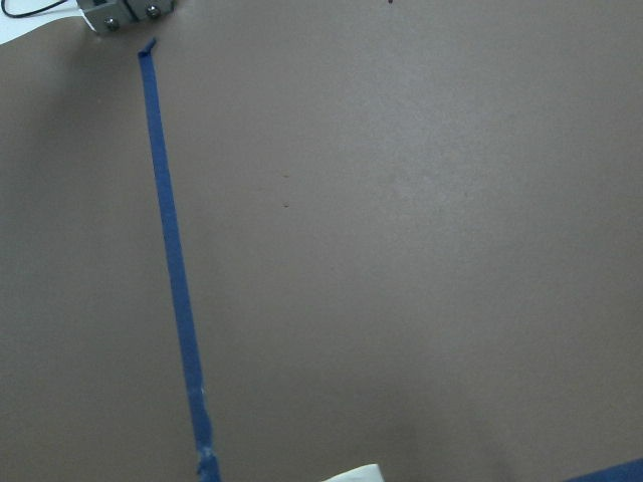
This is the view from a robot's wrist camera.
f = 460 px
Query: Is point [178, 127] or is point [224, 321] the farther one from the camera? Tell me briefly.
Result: Looks like point [178, 127].
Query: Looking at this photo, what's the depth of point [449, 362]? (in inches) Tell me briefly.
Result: Approximately 9.6 inches.
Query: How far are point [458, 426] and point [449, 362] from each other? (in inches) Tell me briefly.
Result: Estimated: 1.2 inches.
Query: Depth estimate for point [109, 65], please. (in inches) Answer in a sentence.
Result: That's 13.9 inches.
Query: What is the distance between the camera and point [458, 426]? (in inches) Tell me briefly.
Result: Around 9.2 inches.
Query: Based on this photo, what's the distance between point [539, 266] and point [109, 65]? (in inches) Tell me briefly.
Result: About 13.1 inches, straight-line.
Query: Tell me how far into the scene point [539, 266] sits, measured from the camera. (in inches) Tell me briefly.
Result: Around 10.1 inches.
